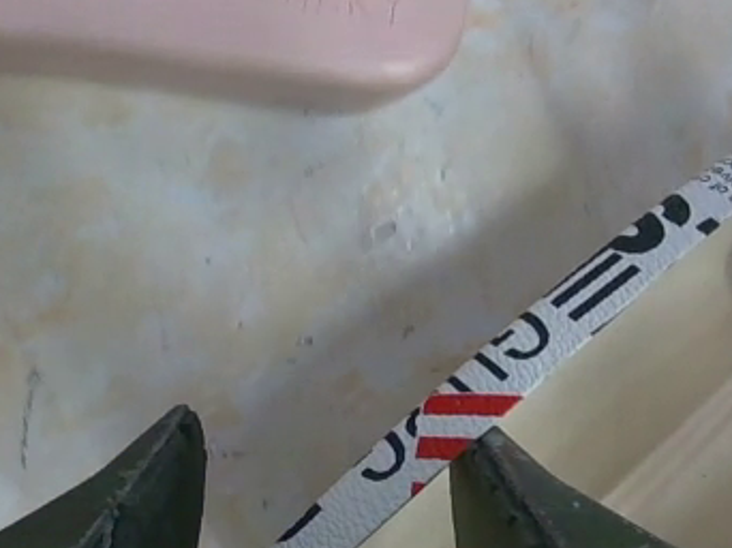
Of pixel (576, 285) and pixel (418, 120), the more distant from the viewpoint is pixel (418, 120).
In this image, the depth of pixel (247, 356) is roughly 16.7cm.
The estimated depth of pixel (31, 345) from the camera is 15.6cm.
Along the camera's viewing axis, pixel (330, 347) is 17.2cm out.
